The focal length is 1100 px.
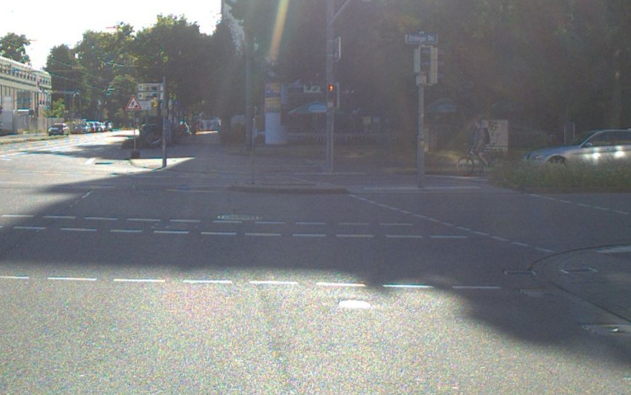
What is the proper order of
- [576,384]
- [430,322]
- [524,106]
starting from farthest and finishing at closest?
[524,106] → [430,322] → [576,384]

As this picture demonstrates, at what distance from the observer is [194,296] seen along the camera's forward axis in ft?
33.9

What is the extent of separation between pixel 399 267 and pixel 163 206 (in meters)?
8.54

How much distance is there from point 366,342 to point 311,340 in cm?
42

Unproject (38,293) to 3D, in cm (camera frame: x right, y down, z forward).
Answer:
(-259, 85, 1018)

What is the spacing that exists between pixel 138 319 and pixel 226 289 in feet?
6.27

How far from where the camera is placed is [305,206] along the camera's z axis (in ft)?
69.4

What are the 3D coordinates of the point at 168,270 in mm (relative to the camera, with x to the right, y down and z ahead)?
(-1623, 762, 12096)

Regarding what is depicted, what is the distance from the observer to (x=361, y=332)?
8.79 metres

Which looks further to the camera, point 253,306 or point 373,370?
point 253,306

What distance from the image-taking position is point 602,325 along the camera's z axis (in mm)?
9654

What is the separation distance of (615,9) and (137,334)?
3958cm

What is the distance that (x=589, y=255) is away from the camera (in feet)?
46.3

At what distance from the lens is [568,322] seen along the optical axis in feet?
31.3

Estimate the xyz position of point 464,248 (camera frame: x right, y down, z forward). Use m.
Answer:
(2.01, 0.65, 15.08)

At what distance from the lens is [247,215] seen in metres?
19.2

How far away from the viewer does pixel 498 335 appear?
8.76 meters

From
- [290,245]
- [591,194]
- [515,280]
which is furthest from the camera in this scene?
[591,194]

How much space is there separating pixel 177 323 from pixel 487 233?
8.82 meters

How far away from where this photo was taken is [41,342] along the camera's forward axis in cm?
797

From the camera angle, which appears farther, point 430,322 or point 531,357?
point 430,322

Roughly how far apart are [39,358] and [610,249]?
30.6 ft

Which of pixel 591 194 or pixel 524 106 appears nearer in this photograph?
pixel 591 194
